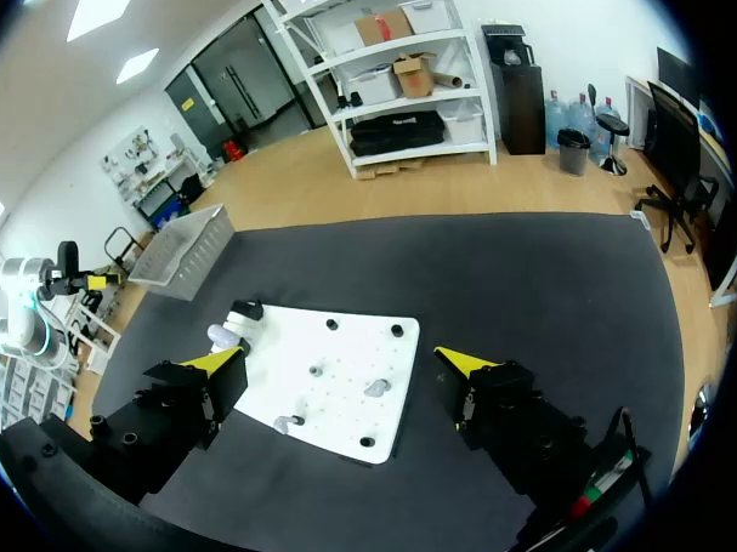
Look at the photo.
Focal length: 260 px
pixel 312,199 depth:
2055 mm
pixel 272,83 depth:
2896 mm
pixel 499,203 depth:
1371 mm
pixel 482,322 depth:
256 mm
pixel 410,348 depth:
260 mm
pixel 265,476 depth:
208 mm
